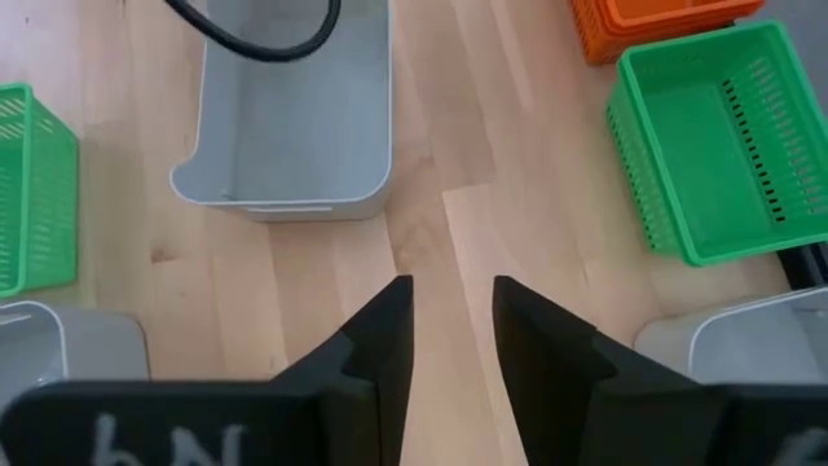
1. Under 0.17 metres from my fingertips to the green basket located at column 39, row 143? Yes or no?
No.
